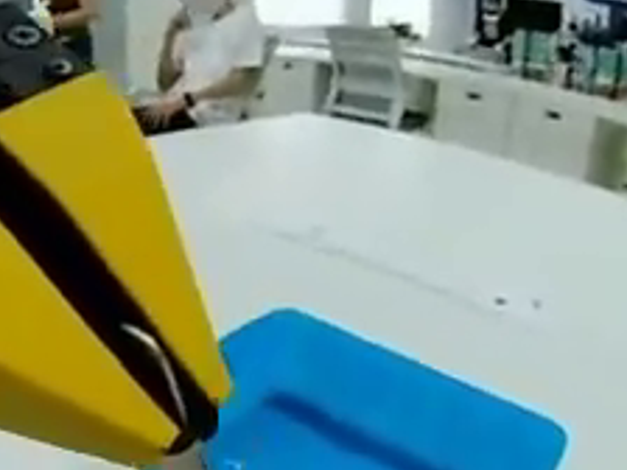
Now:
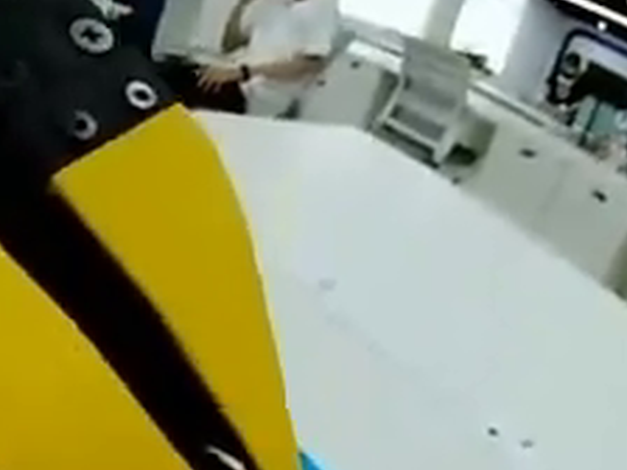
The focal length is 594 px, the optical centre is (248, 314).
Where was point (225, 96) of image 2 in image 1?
[176, 124]
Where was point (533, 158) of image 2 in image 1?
[480, 99]
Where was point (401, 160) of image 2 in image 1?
[355, 127]
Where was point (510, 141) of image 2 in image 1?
[454, 90]
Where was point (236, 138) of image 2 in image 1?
[196, 145]
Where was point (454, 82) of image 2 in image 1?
[386, 55]
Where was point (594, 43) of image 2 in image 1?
out of view
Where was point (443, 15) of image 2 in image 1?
out of view
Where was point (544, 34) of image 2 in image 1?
out of view
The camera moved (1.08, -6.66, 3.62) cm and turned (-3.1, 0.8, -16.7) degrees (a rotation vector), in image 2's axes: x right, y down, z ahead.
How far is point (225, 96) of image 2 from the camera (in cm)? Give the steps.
Same point in image 1: (176, 124)
Lens distortion: too large to triangulate
Depth by eye ≈ 203.0 cm
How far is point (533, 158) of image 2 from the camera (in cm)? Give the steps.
Same point in image 1: (480, 99)
Lens distortion: too large to triangulate
Depth by eye ≈ 227.1 cm
